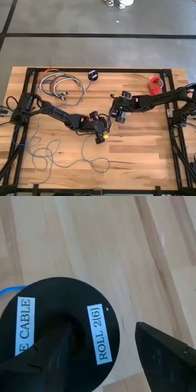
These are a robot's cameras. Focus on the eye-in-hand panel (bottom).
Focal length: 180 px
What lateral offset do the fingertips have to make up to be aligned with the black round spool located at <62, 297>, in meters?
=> left 0.025 m
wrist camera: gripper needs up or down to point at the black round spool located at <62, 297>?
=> up
